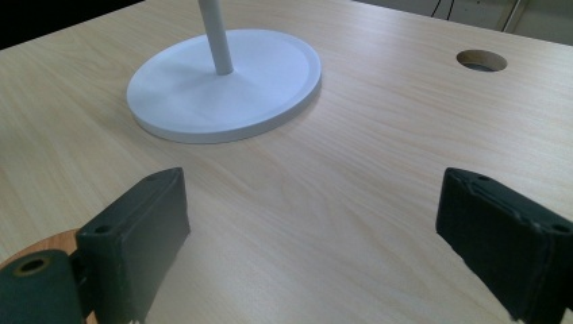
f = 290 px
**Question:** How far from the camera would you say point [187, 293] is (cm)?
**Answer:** Looks like 17 centimeters.

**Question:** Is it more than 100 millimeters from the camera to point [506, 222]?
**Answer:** No.

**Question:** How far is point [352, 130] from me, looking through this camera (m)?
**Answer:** Looks like 0.26 meters.

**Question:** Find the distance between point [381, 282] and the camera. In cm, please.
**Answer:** Around 17 centimeters.

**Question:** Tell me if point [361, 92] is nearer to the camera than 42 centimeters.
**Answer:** Yes.

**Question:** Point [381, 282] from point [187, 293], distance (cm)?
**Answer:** Estimated: 11 centimeters.

